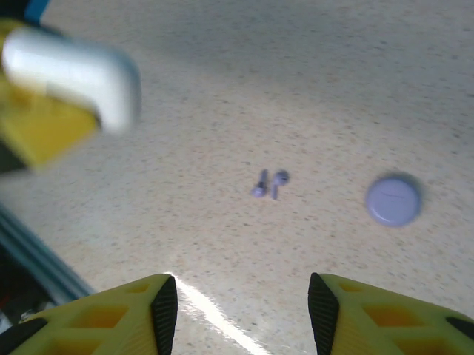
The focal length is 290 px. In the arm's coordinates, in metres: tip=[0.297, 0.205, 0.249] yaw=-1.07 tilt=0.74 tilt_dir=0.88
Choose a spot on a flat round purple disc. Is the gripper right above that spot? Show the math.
Flat round purple disc: at (393, 200)
Spot straight below the gripper: (313, 256)
Gap right in the picture: about 0.081 m
Gap up in the picture: about 0.052 m
Picture right, in the arm's axes = (cos(yaw), sin(yaw)) = (cos(-1.07), sin(-1.07)) = (0.480, -0.877)
Picture up, in the arm's axes = (-sin(yaw), cos(yaw)) = (0.877, 0.480)
Move = gap right * picture right + gap up * picture up = 0.081 * (0.480, -0.877) + 0.052 * (0.877, 0.480) = (0.084, -0.046) m
Target = tip + move = (0.297, 0.205) + (0.084, -0.046) = (0.381, 0.159) m
Distance to move = sqrt(0.084^2 + (-0.046)^2) = 0.096 m
Lined up (within 0.02 m)? 0.096 >= 0.02, so no
